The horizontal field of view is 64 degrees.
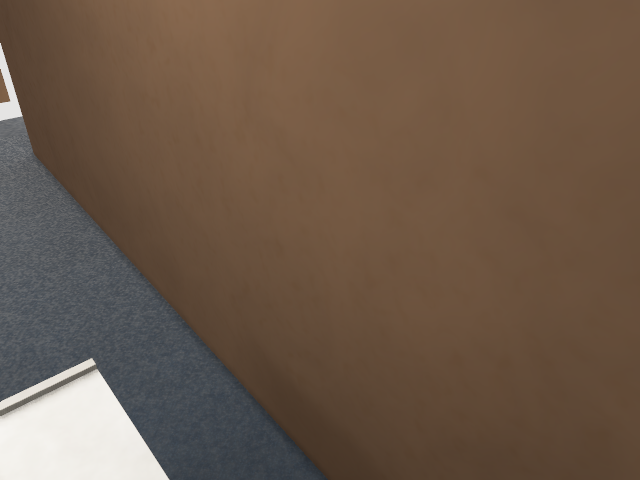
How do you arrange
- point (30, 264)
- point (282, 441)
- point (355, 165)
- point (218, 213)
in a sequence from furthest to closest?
point (30, 264) > point (282, 441) > point (218, 213) > point (355, 165)

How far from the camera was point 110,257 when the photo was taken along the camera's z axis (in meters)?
3.117

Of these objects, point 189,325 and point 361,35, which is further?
point 189,325

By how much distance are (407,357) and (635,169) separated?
29.74 inches

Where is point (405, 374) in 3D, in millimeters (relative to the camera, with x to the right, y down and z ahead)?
(231, 363, 1381)

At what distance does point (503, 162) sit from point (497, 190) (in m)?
0.057

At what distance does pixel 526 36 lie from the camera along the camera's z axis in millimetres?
817

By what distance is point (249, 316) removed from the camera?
6.676 ft

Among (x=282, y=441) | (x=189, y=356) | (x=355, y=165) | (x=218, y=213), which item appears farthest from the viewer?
(x=189, y=356)

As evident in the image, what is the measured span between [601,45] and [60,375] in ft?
4.789

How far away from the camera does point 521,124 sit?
87.6cm

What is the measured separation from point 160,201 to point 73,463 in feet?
4.383

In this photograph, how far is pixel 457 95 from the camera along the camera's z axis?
3.125 ft

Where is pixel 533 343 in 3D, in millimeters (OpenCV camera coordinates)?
(426, 206, 1020)

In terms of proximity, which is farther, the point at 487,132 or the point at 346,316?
the point at 346,316

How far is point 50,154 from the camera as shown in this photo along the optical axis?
3.738 m

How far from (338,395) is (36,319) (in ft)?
5.943

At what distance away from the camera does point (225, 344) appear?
2354 millimetres

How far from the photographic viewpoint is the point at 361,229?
1.306m

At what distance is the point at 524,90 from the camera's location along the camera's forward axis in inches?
33.51

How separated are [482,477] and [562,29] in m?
1.050

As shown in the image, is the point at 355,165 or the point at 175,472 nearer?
the point at 355,165

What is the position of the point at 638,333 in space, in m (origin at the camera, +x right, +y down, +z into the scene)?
(0.528, 0.155, 0.849)
